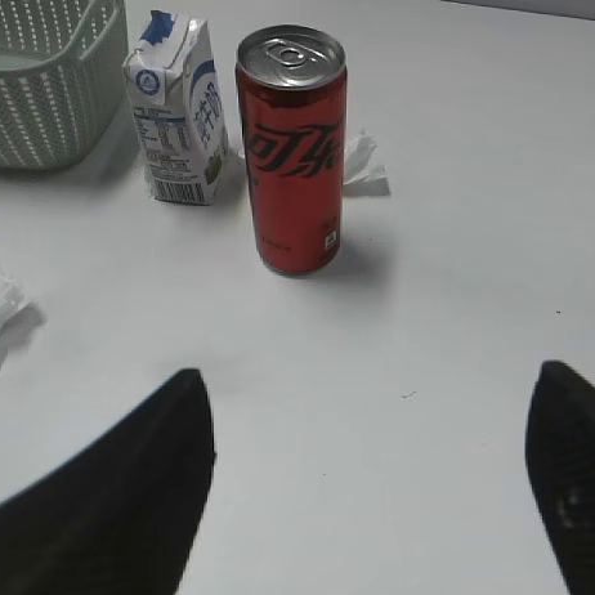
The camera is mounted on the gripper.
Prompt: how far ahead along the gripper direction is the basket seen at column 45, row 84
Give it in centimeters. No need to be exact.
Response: 29 centimeters

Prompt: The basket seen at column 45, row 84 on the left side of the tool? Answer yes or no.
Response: yes

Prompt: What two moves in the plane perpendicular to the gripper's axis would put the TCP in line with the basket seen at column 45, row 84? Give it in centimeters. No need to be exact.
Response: 19 centimeters to the left and 3 centimeters up

